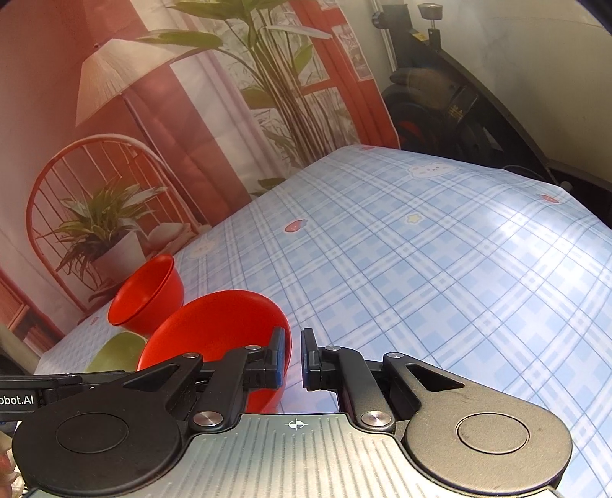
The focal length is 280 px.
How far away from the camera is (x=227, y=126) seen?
0.515 meters

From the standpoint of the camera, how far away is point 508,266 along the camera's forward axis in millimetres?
172

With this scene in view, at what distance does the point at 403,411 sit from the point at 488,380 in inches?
4.17

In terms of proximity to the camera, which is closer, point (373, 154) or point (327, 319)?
point (327, 319)

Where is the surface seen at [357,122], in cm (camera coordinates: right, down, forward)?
(14.2, -32.1, 56.5)

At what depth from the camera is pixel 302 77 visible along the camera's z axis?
0.495 meters

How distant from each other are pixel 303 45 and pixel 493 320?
0.583 m

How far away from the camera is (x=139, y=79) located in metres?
0.403

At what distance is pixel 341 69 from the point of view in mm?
502

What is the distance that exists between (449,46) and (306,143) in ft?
1.294

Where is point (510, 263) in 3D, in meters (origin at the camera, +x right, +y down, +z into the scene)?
(0.165, -0.004, 0.173)

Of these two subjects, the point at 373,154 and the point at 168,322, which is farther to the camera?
the point at 373,154

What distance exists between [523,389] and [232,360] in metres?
0.157

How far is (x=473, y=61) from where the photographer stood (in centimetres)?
37.5

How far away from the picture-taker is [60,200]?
45.7 cm

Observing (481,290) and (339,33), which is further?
(339,33)

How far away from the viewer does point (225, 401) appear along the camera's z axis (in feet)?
0.209

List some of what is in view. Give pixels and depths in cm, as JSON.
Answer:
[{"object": "green plate", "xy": [117, 353], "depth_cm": 27.8}]
